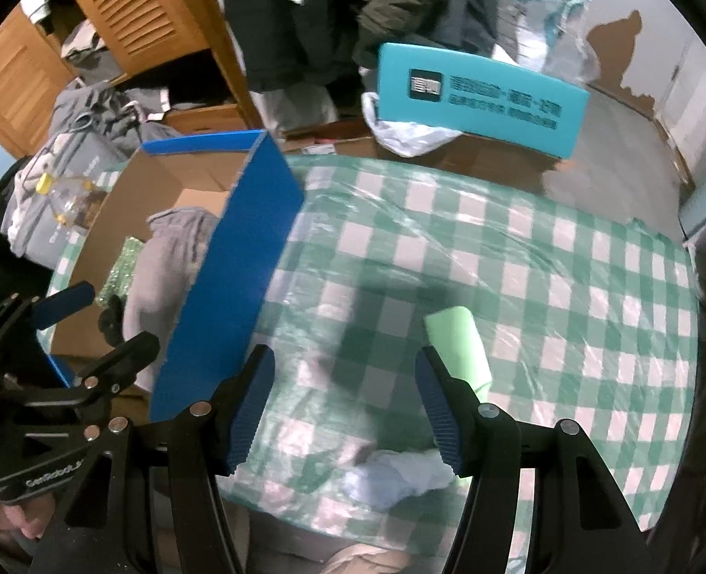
[request] Point (x=351, y=31) is how far from the camera? Reply in plain English.
[reply] I'd estimate 0.396 meters.
[request] Along the optical axis, what's the offset from point (x=120, y=381) to point (x=435, y=457)? Reply in plain English.
[reply] By about 0.114 meters.
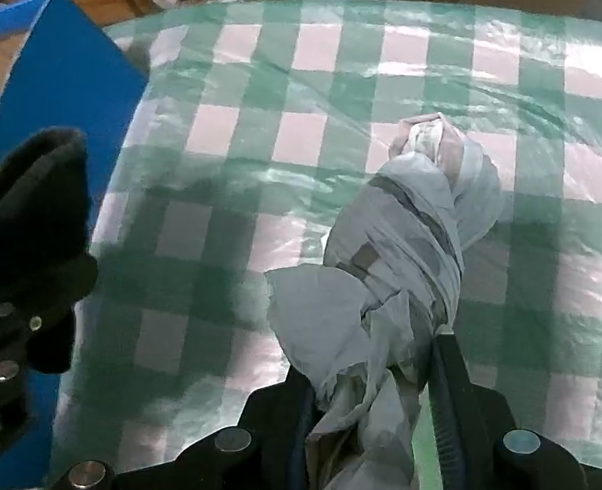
[request] Point (x=123, y=484) is how far from the camera? Reply in plain English.
[reply] I'd estimate 0.076 meters.
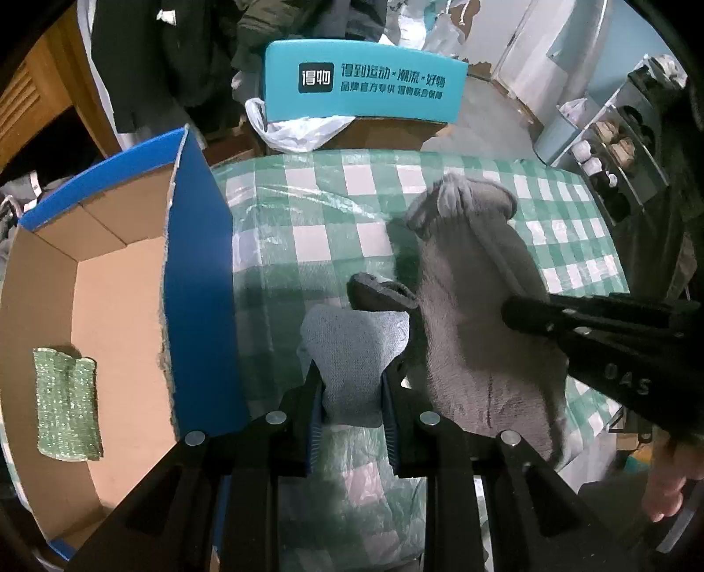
[request] Point (x=432, y=428) is how far from the camera? Reply in plain English.
[reply] I'd estimate 0.073 meters.
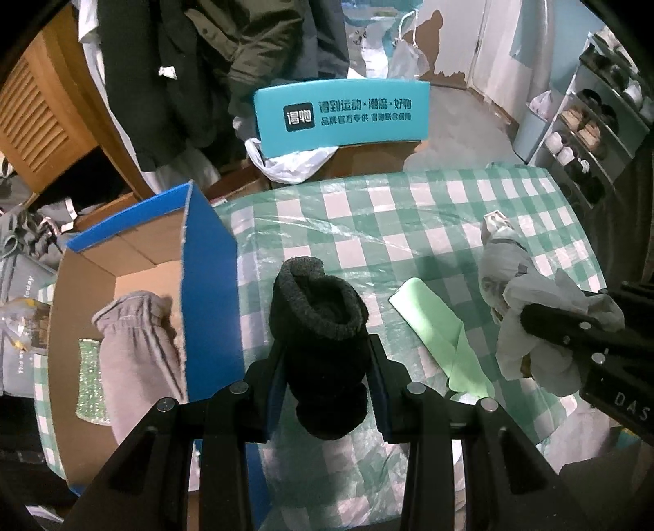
[request] Point (x=281, y=291) is how far from the camera? Reply in plain English.
[reply] I'd estimate 0.105 meters.
